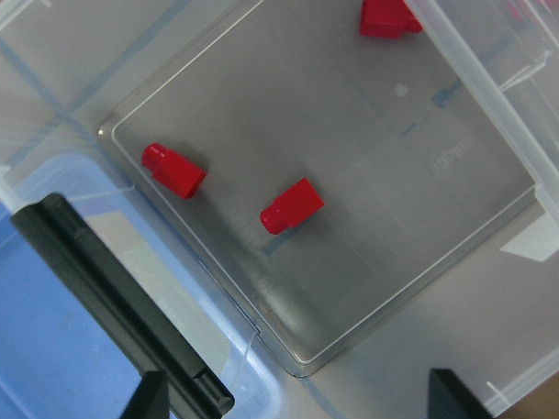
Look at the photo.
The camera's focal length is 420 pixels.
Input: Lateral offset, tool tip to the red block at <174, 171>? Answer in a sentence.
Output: The left-right offset of the red block at <174, 171> with respect to the end effector is 9.7 centimeters left.
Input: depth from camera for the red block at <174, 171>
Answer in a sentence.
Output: Along the camera's viewing axis, the red block at <174, 171> is 38.8 centimeters out.
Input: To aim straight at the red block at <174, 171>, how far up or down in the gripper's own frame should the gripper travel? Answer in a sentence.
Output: In the wrist camera image, the vertical offset of the red block at <174, 171> from the gripper's pointing line is 7.9 centimeters up.
